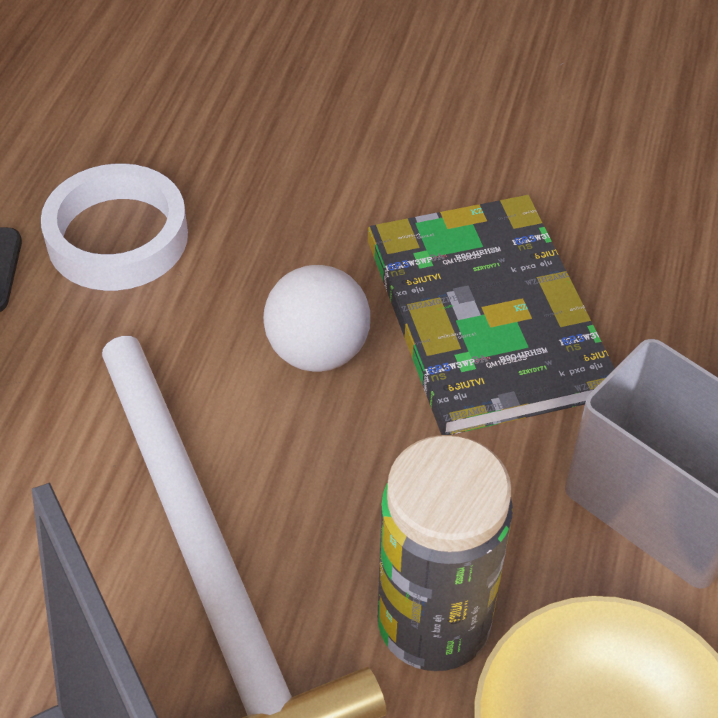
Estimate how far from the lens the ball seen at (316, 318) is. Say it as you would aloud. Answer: Seventy-nine centimetres.
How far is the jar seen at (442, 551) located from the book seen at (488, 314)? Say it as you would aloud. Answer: Twenty-seven centimetres.
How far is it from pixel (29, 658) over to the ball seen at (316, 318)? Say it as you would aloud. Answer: Twenty-six centimetres.
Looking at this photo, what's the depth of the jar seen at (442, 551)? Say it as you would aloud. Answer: Sixty-one centimetres.
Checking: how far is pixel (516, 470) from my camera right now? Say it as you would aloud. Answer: Seventy-nine centimetres.
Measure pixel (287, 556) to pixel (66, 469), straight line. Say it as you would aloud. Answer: Fifteen centimetres.
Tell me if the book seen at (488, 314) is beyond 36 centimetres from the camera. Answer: Yes.
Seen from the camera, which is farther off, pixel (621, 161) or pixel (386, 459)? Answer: Pixel (621, 161).
